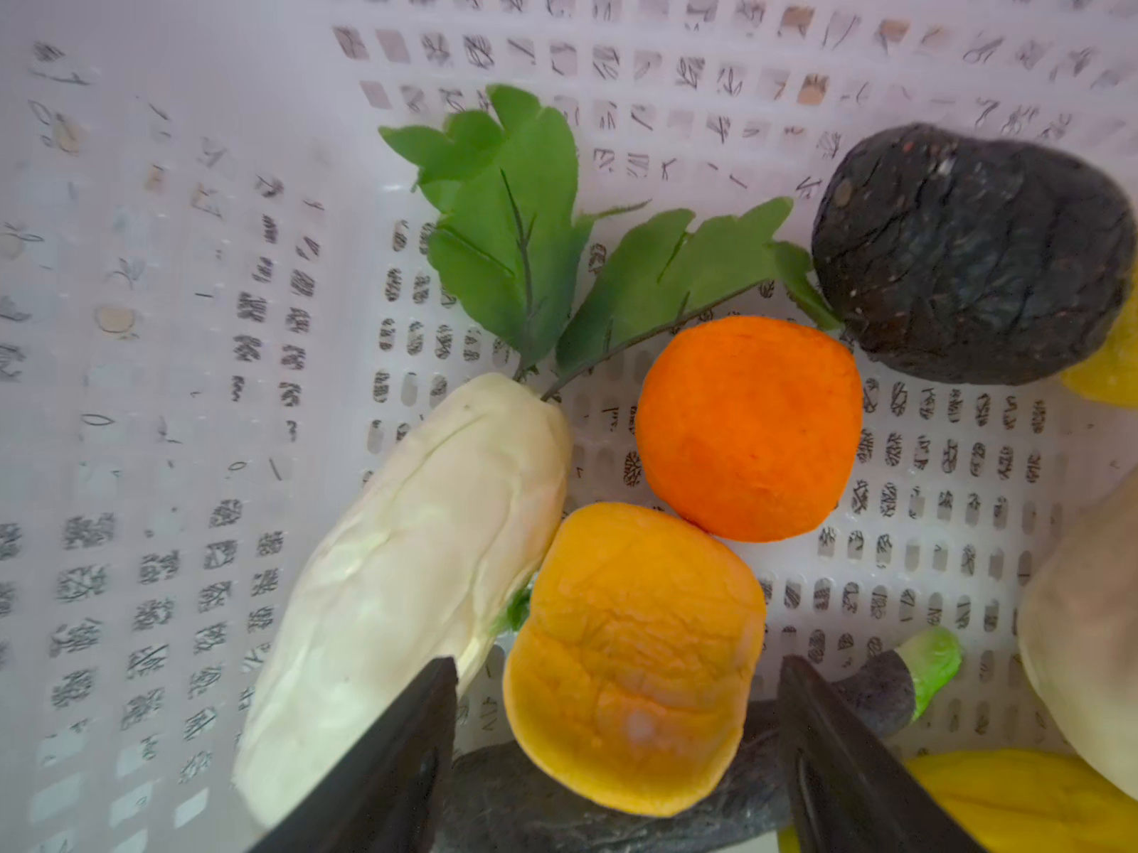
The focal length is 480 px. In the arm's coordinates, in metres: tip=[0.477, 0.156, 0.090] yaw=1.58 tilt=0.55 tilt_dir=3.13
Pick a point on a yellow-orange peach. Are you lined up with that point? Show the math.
Yellow-orange peach: at (630, 657)
Spot straight below the gripper: (612, 678)
Gap right in the picture ≈ 0.003 m
Gap up in the picture ≈ 0.004 m
Picture right, in the arm's axes = (cos(yaw), sin(yaw)) = (cos(1.58), sin(1.58)) = (-0.009, 1.000)
Picture up, in the arm's axes = (-sin(yaw), cos(yaw)) = (-1.000, -0.009)
Move = gap right · picture right + gap up · picture up = 0.003 · (-0.009, 1.000) + 0.004 · (-1.000, -0.009) = (-0.004, 0.003) m
Goal = tip + move = (0.477, 0.156) + (-0.004, 0.003) = (0.473, 0.159) m
Length of the move = √((-0.004)² + 0.003²) = 0.005 m
Lined up (within 0.02 m)? 0.005 < 0.02, so yes
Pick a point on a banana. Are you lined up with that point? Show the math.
Banana: at (1050, 805)
Spot straight below the gripper: (612, 678)
Gap right in the picture ≈ 0.112 m
Gap up in the picture ≈ -0.040 m
Picture right, in the arm's axes = (cos(yaw), sin(yaw)) = (cos(1.58), sin(1.58)) = (-0.009, 1.000)
Picture up, in the arm's axes = (-sin(yaw), cos(yaw)) = (-1.000, -0.009)
Move = gap right · picture right + gap up · picture up = 0.112 · (-0.009, 1.000) + (-0.040) · (-1.000, -0.009) = (0.039, 0.112) m
Goal = tip + move = (0.477, 0.156) + (0.039, 0.112) = (0.516, 0.268) m
Length of the move = √(0.039² + 0.112²) = 0.119 m
Lined up (within 0.02 m)? 0.119 ≥ 0.02, so no
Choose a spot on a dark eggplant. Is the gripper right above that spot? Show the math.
Dark eggplant: at (882, 687)
Spot straight below the gripper: (612, 678)
Gap right in the picture ≈ 0.077 m
Gap up in the picture ≈ -0.019 m
Picture right, in the arm's axes = (cos(yaw), sin(yaw)) = (cos(1.58), sin(1.58)) = (-0.009, 1.000)
Picture up, in the arm's axes = (-sin(yaw), cos(yaw)) = (-1.000, -0.009)
Move = gap right · picture right + gap up · picture up = 0.077 · (-0.009, 1.000) + (-0.019) · (-1.000, -0.009) = (0.018, 0.077) m
Goal = tip + move = (0.477, 0.156) + (0.018, 0.077) = (0.495, 0.233) m
Length of the move = √(0.018² + 0.077²) = 0.079 m
Lined up (within 0.02 m)? 0.079 ≥ 0.02, so no
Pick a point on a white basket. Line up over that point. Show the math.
White basket: at (128, 370)
Spot straight below the gripper: (612, 678)
Gap right in the picture ≈ -0.104 m
Gap up in the picture ≈ 0.060 m
Picture right, in the arm's axes = (cos(yaw), sin(yaw)) = (cos(1.58), sin(1.58)) = (-0.009, 1.000)
Picture up, in the arm's axes = (-sin(yaw), cos(yaw)) = (-1.000, -0.009)
Move = gap right · picture right + gap up · picture up = -0.104 · (-0.009, 1.000) + 0.060 · (-1.000, -0.009) = (-0.059, -0.105) m
Goal = tip + move = (0.477, 0.156) + (-0.059, -0.105) = (0.418, 0.051) m
Length of the move = √((-0.059)² + (-0.105)²) = 0.120 m
Lined up before moving (within 0.02 m)? 0.120 ≥ 0.02, so no
